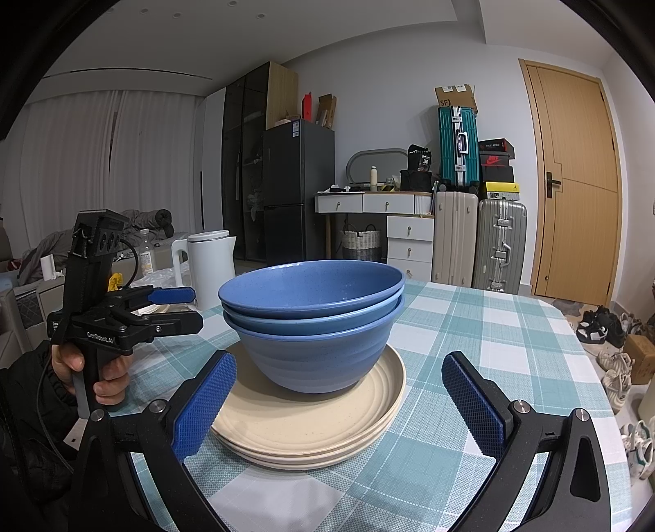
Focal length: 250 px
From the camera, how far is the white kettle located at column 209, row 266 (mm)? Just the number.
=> 725
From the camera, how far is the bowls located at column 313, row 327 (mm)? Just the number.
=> 176
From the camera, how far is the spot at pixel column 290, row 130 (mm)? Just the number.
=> 2171
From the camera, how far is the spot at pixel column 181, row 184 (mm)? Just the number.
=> 3062
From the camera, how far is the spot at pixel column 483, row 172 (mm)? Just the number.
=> 1629
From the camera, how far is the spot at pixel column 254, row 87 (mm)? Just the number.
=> 2345
